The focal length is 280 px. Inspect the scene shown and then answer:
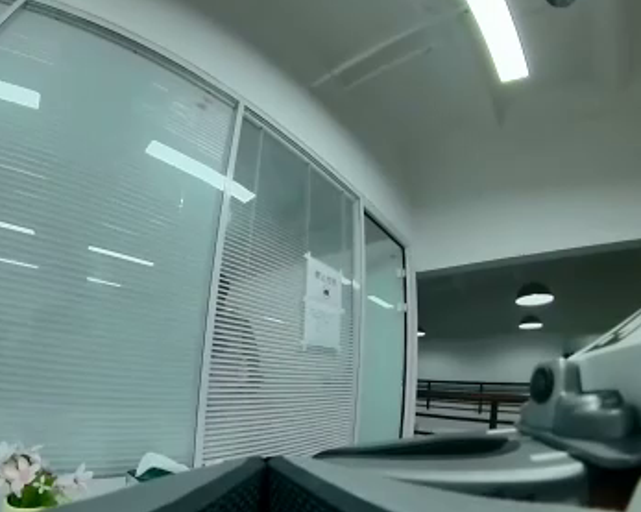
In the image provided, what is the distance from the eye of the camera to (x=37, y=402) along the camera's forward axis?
0.41 m

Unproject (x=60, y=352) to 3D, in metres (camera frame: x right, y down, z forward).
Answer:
(-0.673, 0.229, 0.495)

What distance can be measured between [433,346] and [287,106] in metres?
4.74

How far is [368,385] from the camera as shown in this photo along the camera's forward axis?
169.7 cm

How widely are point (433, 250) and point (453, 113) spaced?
4.245 feet

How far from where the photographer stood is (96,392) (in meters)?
0.54

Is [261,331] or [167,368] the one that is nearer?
[167,368]

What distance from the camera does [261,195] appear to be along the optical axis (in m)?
1.27

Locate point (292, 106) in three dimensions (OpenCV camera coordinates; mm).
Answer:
(-138, -923, 1668)

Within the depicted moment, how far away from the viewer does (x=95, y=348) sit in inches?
22.62

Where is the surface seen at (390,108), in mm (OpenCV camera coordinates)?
(673, -1359, 2550)

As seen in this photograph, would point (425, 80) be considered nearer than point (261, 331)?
No

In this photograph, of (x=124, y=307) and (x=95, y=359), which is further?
(x=124, y=307)

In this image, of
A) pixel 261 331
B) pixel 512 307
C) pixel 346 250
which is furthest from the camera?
pixel 512 307

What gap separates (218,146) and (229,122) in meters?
0.17

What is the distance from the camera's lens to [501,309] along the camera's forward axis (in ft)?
14.37

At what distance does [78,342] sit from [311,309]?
101.7cm

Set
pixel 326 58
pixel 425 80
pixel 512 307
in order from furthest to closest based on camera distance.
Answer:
pixel 512 307 → pixel 425 80 → pixel 326 58

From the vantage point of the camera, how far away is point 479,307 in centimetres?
458.6

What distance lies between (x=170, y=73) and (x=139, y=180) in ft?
1.91

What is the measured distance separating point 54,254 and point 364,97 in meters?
2.60

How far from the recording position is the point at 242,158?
1.23 metres

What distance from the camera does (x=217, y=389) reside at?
2.786 feet
